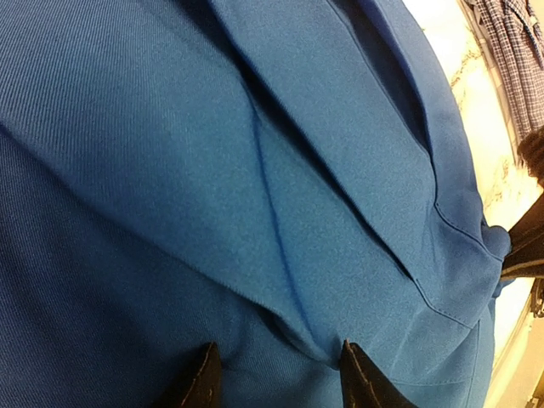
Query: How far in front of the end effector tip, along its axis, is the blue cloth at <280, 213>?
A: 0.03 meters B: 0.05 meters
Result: A
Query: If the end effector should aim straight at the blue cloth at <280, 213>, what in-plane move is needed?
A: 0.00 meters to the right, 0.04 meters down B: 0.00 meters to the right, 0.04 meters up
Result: B
